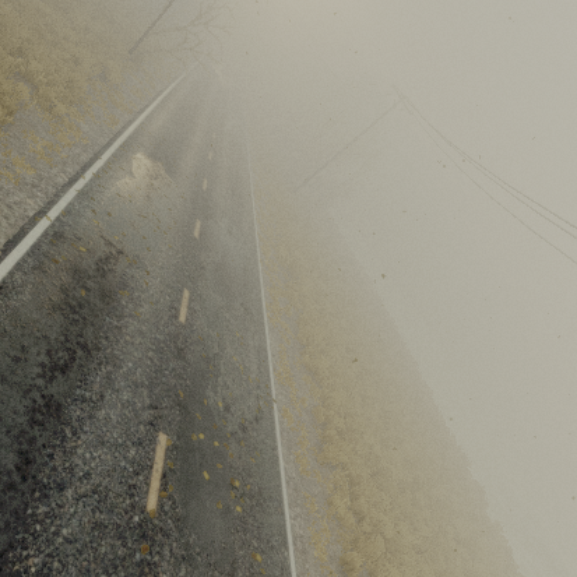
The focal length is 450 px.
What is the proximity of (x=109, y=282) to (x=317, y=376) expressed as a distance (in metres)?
9.65

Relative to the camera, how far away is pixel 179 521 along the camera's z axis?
6606 millimetres

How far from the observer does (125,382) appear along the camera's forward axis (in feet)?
24.9

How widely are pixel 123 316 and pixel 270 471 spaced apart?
471 cm

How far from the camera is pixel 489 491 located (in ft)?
108

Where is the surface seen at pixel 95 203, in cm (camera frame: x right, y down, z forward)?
(-484, -211, 1091)

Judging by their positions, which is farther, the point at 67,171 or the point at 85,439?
the point at 67,171

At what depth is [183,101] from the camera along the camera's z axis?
27.6 metres

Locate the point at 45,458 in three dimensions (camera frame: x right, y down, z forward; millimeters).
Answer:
(-3187, 2229, 5453)

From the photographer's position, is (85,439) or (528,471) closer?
(85,439)

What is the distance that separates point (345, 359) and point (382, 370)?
600 cm

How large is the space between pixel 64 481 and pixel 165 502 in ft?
5.67

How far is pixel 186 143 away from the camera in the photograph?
21.6 meters

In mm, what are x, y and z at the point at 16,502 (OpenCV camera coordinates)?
(-3192, 2499, 4814)

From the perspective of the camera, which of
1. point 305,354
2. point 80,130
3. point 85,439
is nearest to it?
point 85,439

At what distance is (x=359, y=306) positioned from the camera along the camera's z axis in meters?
33.9

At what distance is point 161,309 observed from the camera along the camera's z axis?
33.2ft

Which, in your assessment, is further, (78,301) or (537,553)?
(537,553)

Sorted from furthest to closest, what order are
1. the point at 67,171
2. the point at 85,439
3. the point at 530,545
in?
the point at 530,545
the point at 67,171
the point at 85,439
